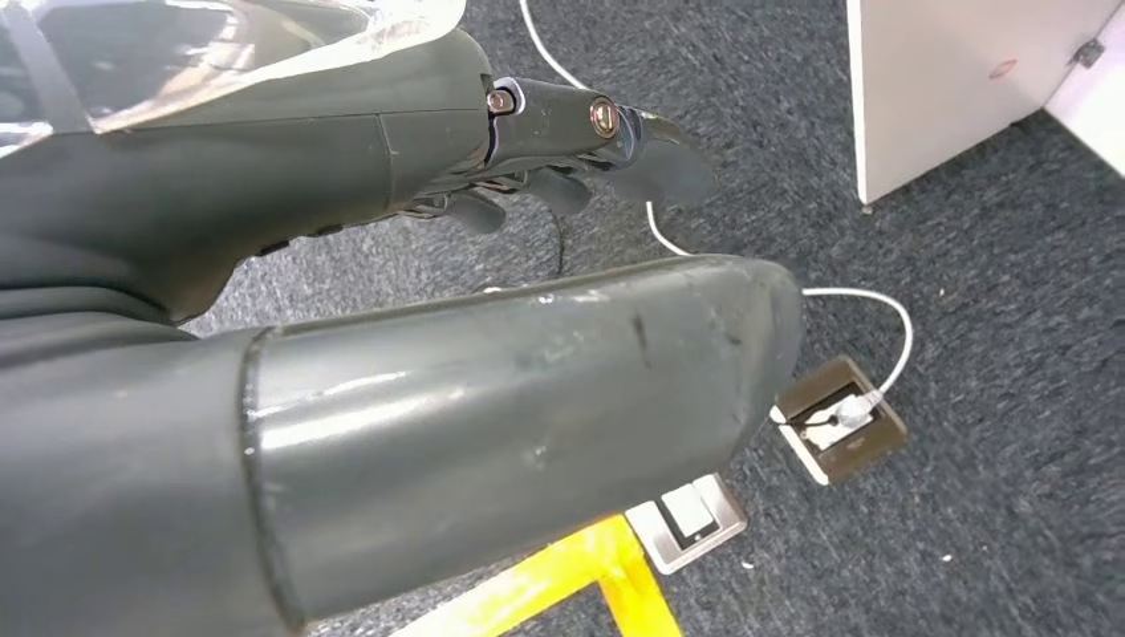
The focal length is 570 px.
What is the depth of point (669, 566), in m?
0.661
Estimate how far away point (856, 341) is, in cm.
70.3
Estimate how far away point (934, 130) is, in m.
0.674
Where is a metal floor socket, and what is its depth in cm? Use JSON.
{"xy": [685, 523], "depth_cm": 67.5}
